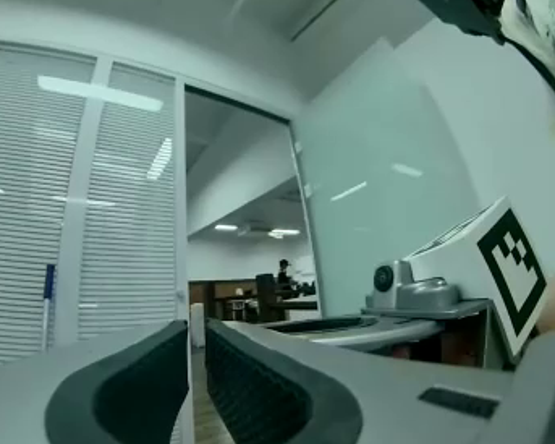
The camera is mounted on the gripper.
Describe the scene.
A gripper with two dark-lined jaws points toward an open doorway in an indoor space with glass panels and window blinds. On the right are a grey device with a round lens and a white panel with a black-and-white square marker. Through the doorway, a room with ceiling lights and dark furniture can be seen.
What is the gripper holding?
Nothing visible
What's the depth to the spot at (50, 279)?
around 24 in
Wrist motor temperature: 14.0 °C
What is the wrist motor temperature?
14.0 °C
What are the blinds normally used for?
They are used to block light and give privacy.
